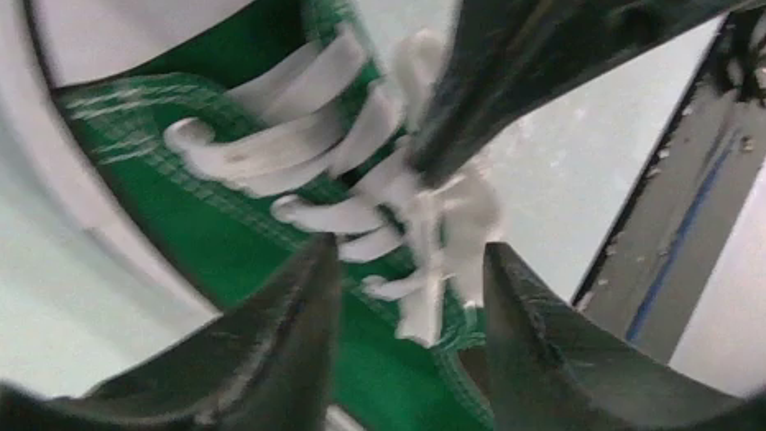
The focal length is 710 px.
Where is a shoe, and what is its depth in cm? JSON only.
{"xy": [207, 114], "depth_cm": 16.5}
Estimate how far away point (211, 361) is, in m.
0.084
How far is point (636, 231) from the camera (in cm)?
39.9
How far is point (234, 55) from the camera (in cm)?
16.6
